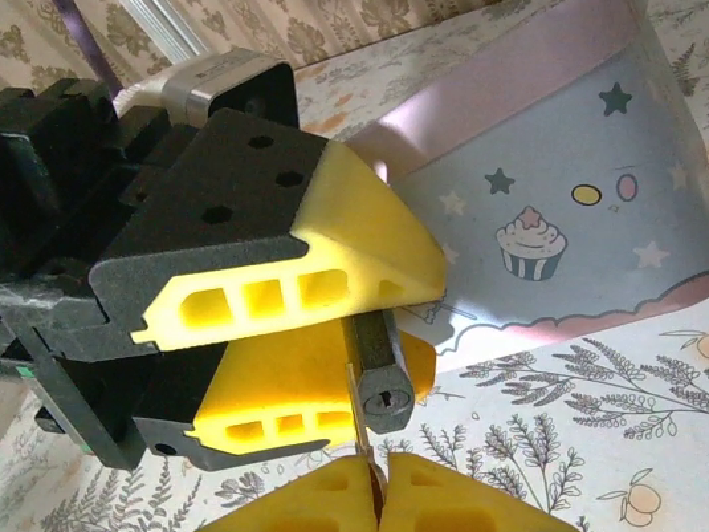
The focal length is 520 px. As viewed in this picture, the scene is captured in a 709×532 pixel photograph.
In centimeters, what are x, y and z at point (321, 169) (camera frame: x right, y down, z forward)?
(-0.7, -2.1, 11.1)

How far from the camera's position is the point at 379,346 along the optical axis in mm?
109

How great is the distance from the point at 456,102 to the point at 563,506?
140 mm

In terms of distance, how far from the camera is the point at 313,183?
10.8cm

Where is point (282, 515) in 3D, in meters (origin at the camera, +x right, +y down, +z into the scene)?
(-0.010, 0.035, 0.071)

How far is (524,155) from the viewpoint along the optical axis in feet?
0.34

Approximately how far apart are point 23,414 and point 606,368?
49.4cm

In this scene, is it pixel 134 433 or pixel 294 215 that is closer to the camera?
pixel 294 215

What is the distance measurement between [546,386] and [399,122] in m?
0.14

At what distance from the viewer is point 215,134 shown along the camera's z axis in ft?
0.41

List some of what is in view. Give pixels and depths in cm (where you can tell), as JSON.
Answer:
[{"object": "key", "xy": [359, 425]}, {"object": "pastel tin box", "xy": [565, 194]}, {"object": "padlock", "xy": [381, 373], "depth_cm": 10.7}]

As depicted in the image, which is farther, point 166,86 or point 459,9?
point 459,9

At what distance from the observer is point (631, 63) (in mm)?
95

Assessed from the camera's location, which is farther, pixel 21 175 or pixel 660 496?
pixel 660 496

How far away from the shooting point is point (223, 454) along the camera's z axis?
137 millimetres

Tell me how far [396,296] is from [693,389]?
127 millimetres

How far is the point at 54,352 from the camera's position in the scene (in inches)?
4.16

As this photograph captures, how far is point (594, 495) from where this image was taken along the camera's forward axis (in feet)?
0.55
